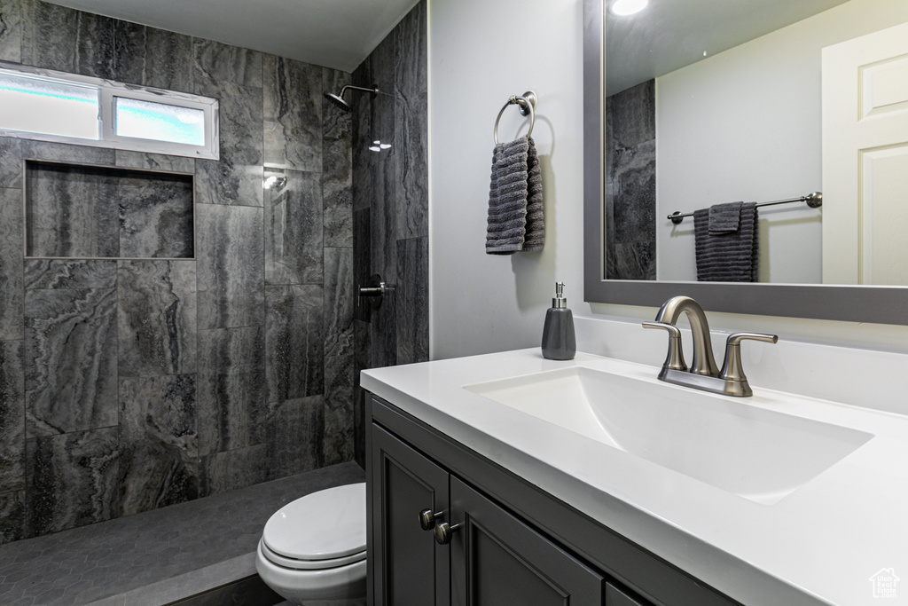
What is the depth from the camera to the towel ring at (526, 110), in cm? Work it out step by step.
Edges: (527, 91), (527, 138)
True size across the line of sight: about 13.2 cm
Size in the image = 138 - 91 = 47 px
Focal length: about 450 px
Depth = focal length * true size / size in the image = 450 * 13.2 / 47 = 126.4 cm
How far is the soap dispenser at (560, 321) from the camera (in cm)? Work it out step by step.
Edges: (558, 281), (558, 360)
True size across the line of sight: about 18.5 cm
Size in the image = 360 - 281 = 79 px
Depth = focal length * true size / size in the image = 450 * 18.5 / 79 = 105.4 cm
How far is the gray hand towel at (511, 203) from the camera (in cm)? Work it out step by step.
Edges: (515, 140), (514, 253)
True size across the line of sight: about 30.2 cm
Size in the image = sqrt((515 - 514)^2 + (253 - 140)^2) = 113 px
Depth = focal length * true size / size in the image = 450 * 30.2 / 113 = 120.3 cm
